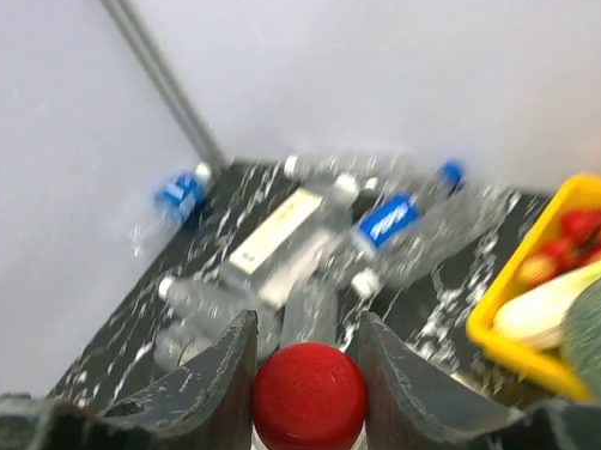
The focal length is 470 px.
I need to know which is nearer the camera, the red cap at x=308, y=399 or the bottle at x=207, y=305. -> The red cap is the nearer one.
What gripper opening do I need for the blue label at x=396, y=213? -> About 4.1 cm.
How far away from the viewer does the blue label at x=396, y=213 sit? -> 60.1 cm from the camera.
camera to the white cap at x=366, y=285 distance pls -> Roughly 57.1 cm.
